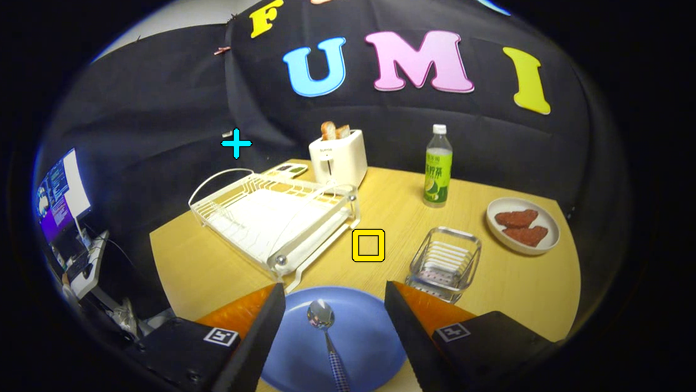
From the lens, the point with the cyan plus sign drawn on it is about 39.4 inches away.
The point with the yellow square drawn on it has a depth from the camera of 15.0 inches.
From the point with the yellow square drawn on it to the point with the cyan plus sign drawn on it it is 40.3 inches.
